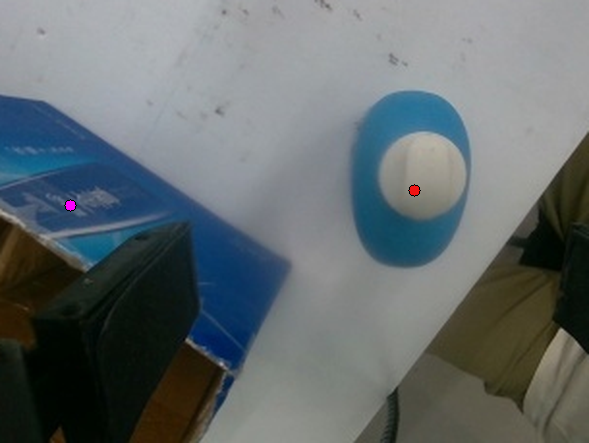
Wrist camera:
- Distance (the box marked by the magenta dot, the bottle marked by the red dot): 18.6 centimetres
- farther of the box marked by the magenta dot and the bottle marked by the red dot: the box
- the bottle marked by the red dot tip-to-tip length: 7.8 centimetres
